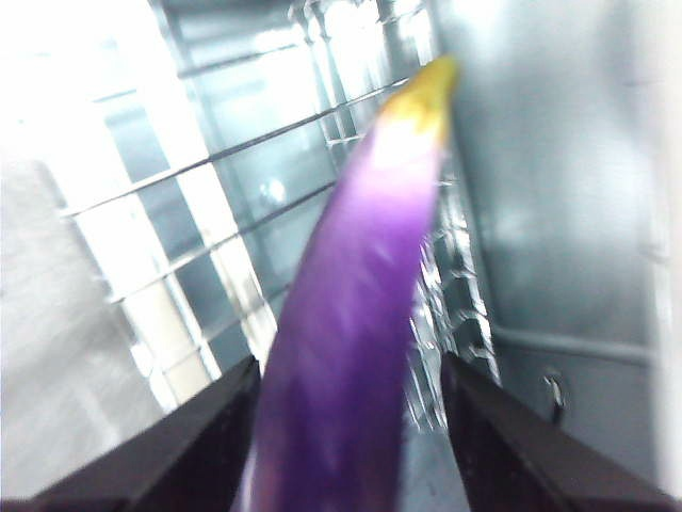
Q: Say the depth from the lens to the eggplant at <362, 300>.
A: roughly 10.9 cm
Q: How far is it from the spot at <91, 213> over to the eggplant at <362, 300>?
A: roughly 12.7 cm
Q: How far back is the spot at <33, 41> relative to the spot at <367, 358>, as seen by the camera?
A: roughly 6.1 cm
